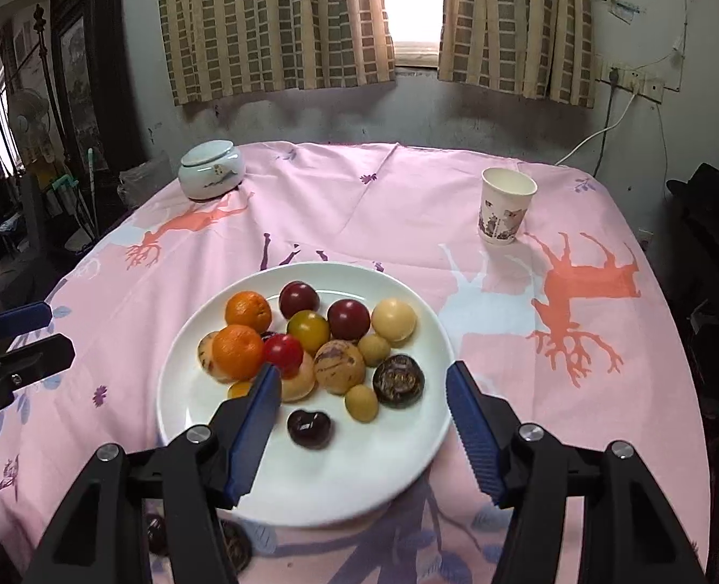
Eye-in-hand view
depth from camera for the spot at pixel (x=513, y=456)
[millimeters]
69mm.
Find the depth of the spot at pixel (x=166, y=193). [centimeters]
59.8cm.
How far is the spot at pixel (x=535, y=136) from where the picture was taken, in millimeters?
892mm.
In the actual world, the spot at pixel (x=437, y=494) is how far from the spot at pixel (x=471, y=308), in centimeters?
18.7cm.
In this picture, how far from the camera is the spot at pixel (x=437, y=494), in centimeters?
20.3cm.
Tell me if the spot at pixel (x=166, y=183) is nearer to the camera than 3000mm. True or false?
True.
